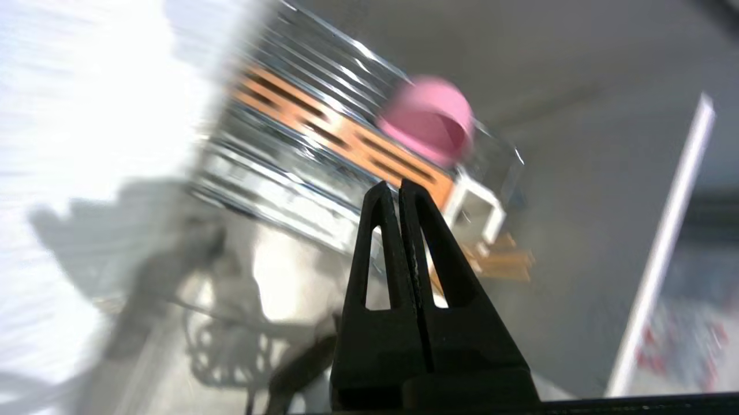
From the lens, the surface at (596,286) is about 30 centimetres away.
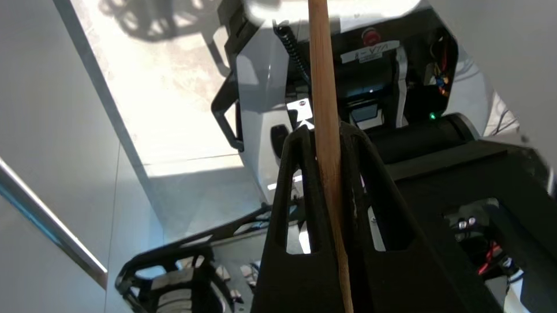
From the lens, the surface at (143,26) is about 80 centimetres away.
